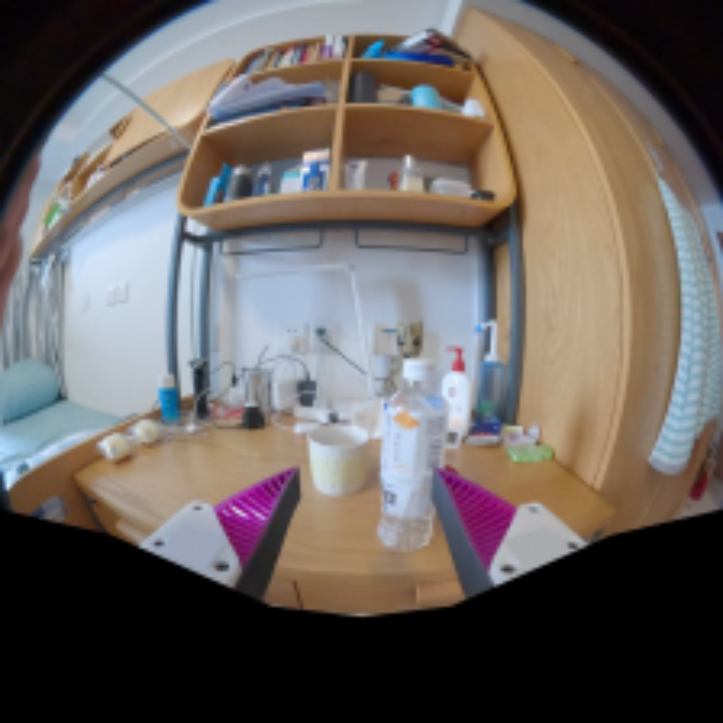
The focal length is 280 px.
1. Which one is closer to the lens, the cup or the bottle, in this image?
the bottle
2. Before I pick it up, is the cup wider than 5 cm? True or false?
true
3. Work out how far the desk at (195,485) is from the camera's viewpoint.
roughly 35 cm
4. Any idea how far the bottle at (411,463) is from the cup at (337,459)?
roughly 15 cm
